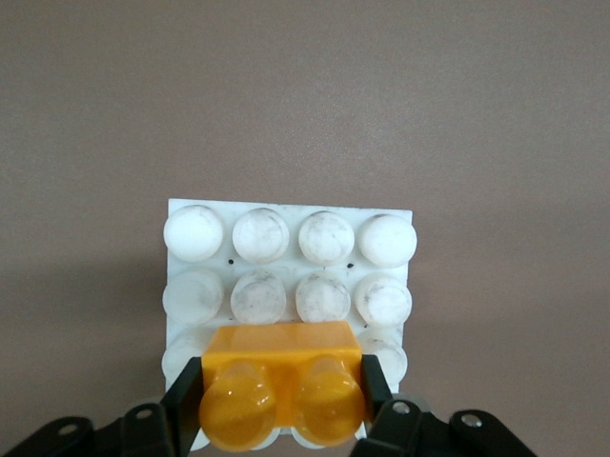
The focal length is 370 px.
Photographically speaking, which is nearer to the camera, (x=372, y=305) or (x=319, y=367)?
(x=319, y=367)

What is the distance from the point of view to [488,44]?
0.195 meters

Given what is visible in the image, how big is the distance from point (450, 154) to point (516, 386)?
0.462ft

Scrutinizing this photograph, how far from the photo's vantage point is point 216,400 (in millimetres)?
127

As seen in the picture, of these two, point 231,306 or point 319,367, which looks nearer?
point 319,367

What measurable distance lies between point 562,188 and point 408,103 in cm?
10.1

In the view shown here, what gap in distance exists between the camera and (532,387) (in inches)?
8.49

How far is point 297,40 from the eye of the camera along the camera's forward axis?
18.7 centimetres

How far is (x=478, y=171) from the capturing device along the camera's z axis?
0.659ft

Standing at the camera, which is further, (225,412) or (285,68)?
(285,68)

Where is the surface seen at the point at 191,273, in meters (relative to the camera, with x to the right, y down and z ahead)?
(-0.054, 0.019, 0.172)

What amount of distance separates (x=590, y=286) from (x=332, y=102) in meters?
0.182

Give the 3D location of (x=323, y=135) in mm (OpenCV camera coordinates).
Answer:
(8, -51, 193)

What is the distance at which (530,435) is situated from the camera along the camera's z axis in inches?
8.61

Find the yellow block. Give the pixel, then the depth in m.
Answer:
[283, 385], 0.146 m

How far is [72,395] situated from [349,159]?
19.2cm

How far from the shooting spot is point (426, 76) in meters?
0.194

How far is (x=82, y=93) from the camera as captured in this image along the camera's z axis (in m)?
0.181
